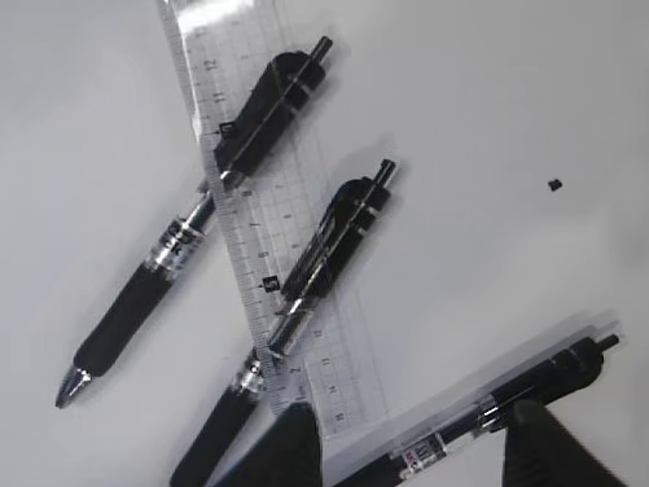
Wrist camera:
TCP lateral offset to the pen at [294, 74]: 3.5 centimeters left.
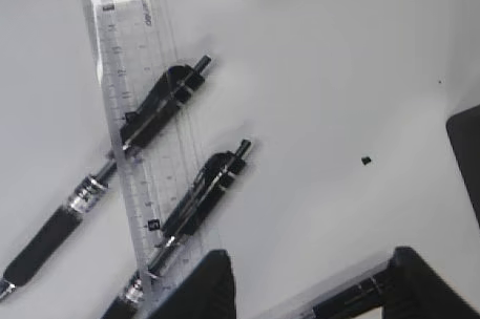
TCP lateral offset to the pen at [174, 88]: 5.8 centimeters left.
